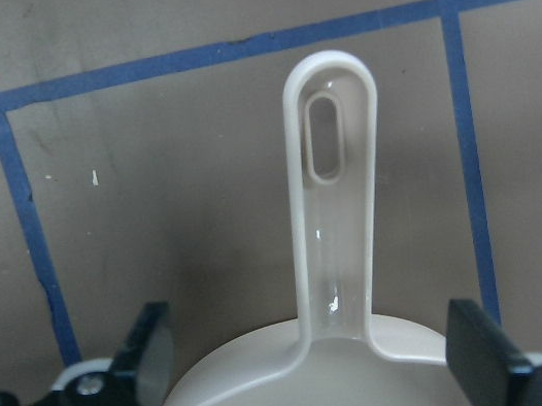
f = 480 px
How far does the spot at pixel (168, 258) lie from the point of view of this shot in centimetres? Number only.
26.2
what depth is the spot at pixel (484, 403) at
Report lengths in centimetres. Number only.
12.0
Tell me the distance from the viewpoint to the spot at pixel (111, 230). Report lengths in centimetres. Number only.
25.7
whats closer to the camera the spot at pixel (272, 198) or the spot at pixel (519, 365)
spot at pixel (519, 365)
